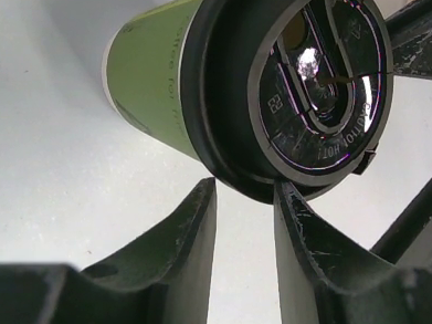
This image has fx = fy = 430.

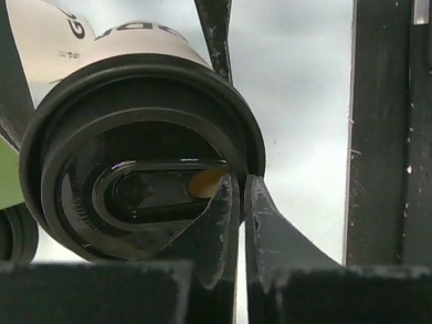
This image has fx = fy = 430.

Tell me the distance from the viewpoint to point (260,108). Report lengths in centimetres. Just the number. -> 33.6
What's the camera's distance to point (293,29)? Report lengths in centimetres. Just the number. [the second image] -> 31.8
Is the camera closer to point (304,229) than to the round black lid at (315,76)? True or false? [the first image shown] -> True
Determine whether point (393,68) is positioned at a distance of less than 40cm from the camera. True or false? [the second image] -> True
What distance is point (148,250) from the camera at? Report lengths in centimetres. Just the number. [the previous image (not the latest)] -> 8.7
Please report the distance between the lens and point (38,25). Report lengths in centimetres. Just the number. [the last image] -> 33.4
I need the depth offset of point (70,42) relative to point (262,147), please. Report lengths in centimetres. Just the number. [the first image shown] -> 8.1
